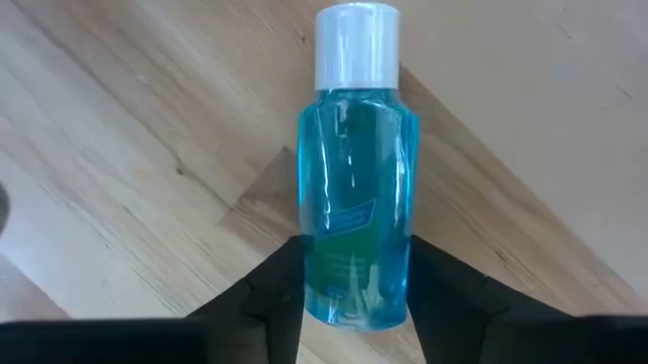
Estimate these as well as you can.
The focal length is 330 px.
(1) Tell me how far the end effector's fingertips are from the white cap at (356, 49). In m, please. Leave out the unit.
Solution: 0.060
